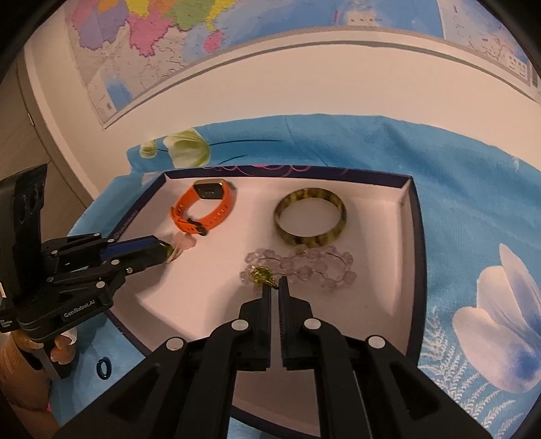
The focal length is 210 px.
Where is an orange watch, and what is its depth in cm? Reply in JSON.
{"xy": [215, 188], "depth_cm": 21.0}
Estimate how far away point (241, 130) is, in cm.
26.8
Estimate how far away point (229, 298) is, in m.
0.145
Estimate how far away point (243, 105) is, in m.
0.253
